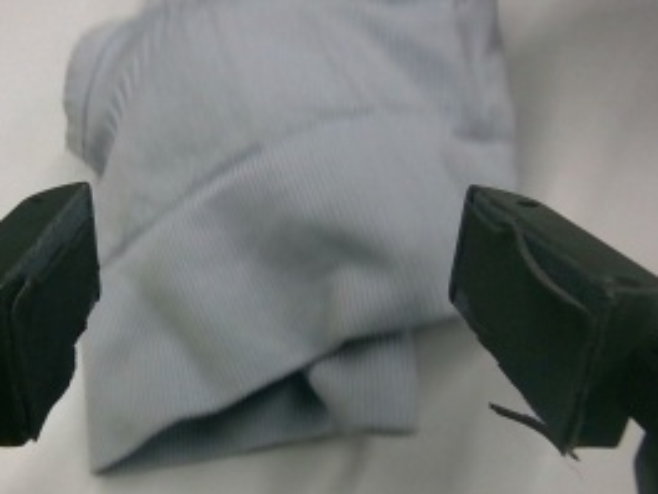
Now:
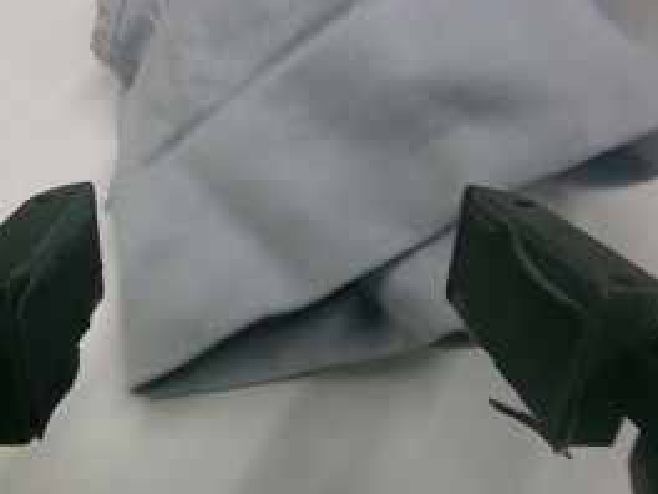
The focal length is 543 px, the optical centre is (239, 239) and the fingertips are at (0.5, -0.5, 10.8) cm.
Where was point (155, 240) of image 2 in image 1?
[110, 343]
